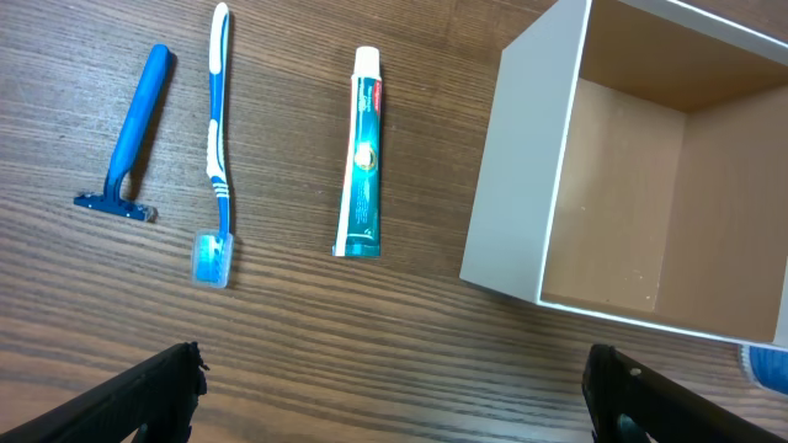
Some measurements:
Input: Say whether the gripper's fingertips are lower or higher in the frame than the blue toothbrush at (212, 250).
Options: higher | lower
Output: lower
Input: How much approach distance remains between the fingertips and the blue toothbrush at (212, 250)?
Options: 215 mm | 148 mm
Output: 148 mm
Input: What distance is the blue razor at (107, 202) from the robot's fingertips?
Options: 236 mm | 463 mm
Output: 236 mm
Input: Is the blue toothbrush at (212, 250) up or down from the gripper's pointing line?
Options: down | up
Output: down
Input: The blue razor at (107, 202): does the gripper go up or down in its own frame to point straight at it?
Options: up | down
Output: down
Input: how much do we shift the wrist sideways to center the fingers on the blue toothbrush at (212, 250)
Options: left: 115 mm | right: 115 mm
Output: left: 115 mm
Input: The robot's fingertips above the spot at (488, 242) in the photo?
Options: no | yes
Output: no
